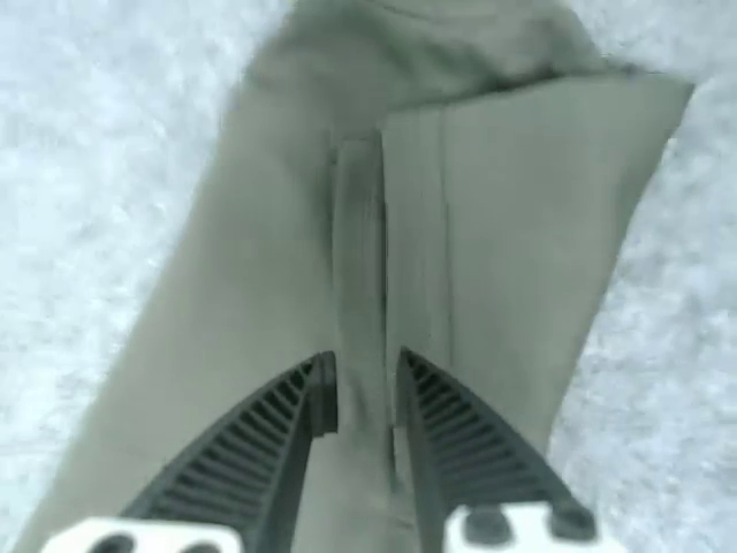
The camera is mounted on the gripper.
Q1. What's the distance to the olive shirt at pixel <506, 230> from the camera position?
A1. 15.3 centimetres

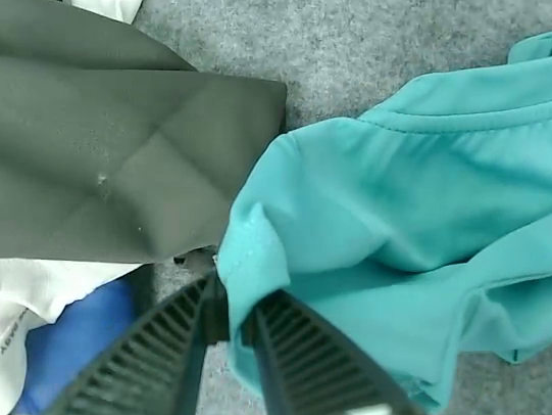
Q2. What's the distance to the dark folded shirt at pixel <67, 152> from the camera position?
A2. 16.5 centimetres

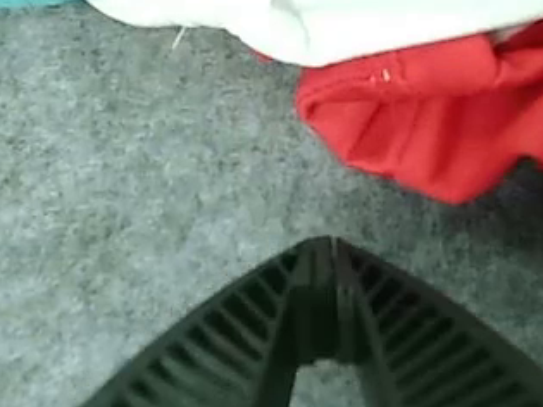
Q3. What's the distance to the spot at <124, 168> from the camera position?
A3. 16.3 centimetres

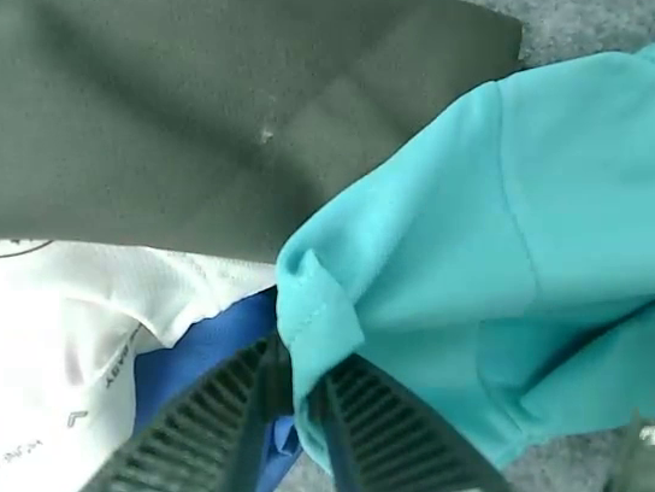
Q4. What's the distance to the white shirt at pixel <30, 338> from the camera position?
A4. 13.1 centimetres

